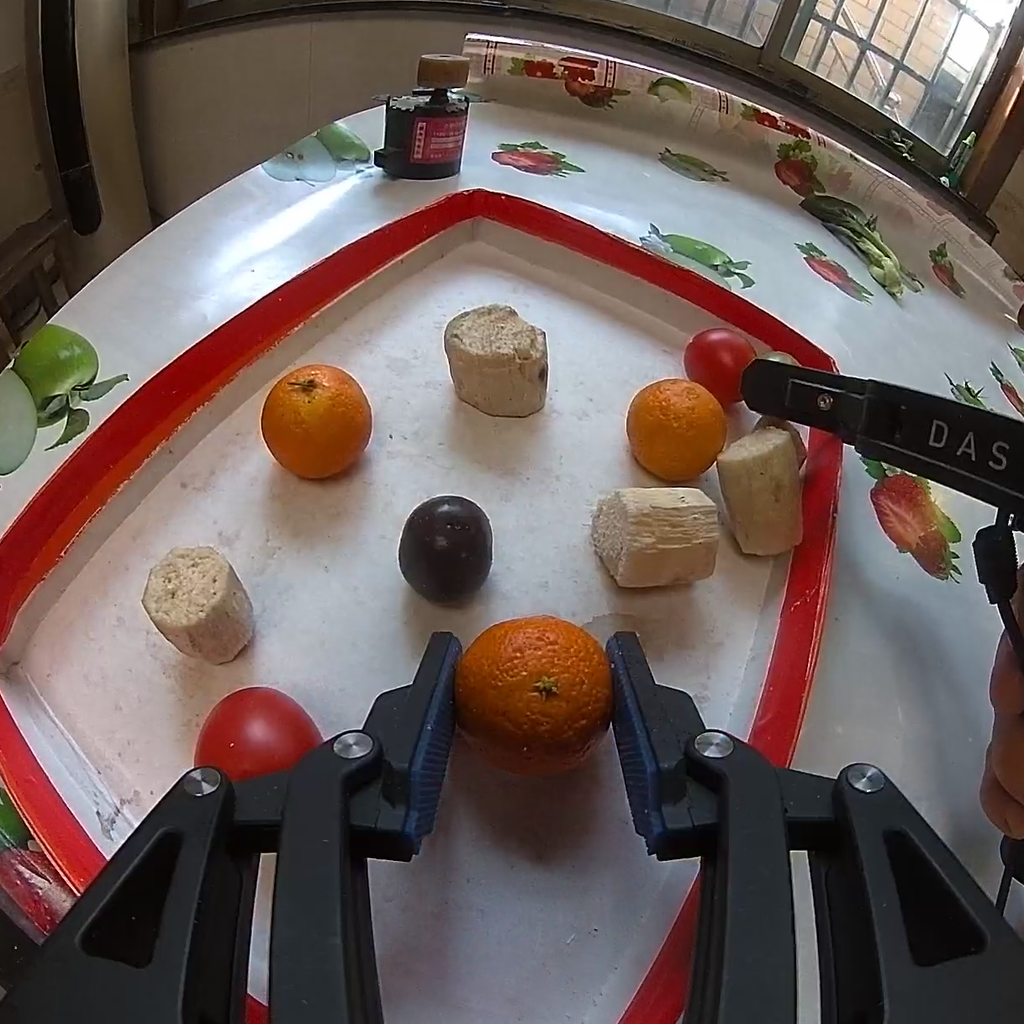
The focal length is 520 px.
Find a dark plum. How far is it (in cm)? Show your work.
Location: (446, 547)
Edge pixels: (441, 604), (450, 495)
Span in the image = √((450 − 441)² + (604 − 495)²) = 109 px
Real span ≈ 2.8 cm
Distance = focal length × real span ÷ span in the image = 520 × 2.8 ÷ 109 = 13.4 cm
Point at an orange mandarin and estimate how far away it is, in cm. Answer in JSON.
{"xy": [534, 691], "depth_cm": 9.9}
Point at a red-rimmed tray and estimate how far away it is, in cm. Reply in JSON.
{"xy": [245, 322], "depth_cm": 15.3}
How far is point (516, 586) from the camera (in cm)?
14.6
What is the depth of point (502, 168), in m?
0.33
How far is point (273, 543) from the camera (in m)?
0.14
